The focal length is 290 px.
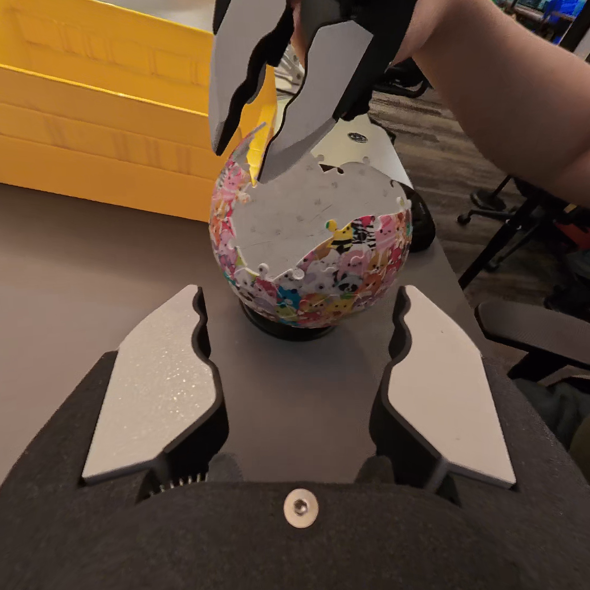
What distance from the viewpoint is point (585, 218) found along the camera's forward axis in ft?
4.391

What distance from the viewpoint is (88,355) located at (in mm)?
190

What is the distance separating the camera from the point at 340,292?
155 mm

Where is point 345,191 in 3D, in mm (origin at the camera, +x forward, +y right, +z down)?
(149, 26, -52)

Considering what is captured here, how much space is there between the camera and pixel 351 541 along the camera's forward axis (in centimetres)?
4.4

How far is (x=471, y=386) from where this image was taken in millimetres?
75

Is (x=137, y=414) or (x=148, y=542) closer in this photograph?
(x=148, y=542)

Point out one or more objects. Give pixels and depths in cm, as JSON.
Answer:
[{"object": "grey tabletop", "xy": [69, 275], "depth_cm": 22.6}]

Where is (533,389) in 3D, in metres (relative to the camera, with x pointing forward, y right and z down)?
(0.385, 0.328, 0.130)

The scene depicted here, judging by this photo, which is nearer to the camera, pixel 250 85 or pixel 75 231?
pixel 250 85

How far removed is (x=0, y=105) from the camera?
0.214 meters

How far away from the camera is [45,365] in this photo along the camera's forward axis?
18.2 cm

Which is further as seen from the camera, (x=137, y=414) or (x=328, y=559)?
(x=137, y=414)

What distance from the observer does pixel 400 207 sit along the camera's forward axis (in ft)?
0.517

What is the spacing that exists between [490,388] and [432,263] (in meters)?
0.269

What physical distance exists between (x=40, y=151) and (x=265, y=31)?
20.4cm

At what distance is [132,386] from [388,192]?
0.475 ft

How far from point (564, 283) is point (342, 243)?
2.055 m
